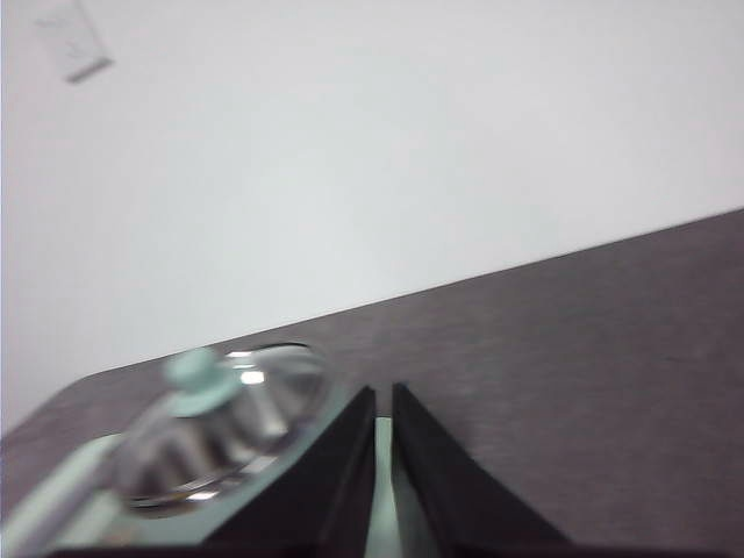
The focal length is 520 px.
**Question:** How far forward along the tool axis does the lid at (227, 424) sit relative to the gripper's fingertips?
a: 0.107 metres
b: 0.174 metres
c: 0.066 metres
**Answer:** b: 0.174 metres

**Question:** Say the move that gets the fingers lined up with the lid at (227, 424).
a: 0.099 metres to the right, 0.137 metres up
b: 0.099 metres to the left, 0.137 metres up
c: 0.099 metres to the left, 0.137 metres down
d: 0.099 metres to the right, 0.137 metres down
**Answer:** c: 0.099 metres to the left, 0.137 metres down

